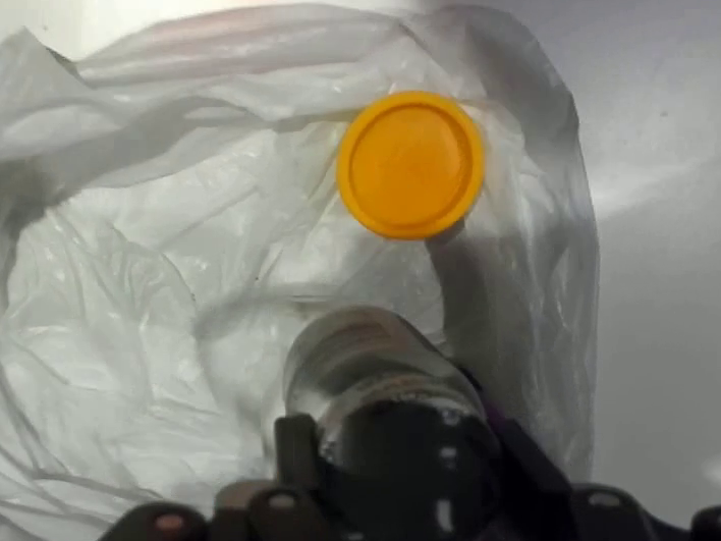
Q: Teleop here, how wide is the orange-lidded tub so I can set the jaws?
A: ~5.1 cm.
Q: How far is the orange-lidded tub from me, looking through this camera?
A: ~26.6 cm.
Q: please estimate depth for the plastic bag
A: ~34.0 cm.
